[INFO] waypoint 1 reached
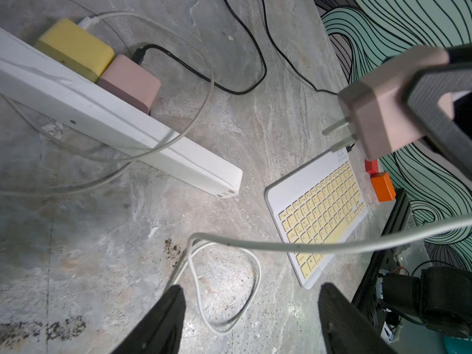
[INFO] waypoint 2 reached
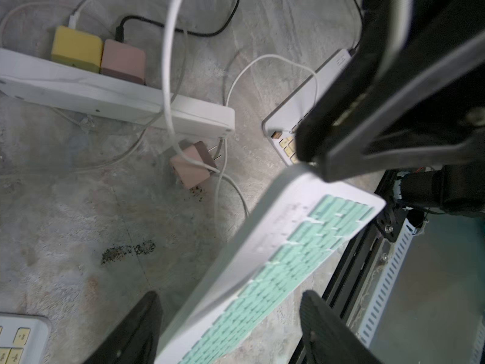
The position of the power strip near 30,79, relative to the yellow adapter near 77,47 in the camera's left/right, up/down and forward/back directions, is 0.02 m left, 0.04 m down and 0.03 m back.
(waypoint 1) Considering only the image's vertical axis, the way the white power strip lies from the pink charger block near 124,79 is down.
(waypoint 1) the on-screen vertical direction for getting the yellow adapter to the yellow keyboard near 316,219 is down
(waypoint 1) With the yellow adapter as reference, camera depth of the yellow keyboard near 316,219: farther.
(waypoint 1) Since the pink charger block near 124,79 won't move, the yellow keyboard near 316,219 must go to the left in the image to meet it.
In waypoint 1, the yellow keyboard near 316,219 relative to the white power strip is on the right.
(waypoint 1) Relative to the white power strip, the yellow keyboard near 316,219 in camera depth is farther.
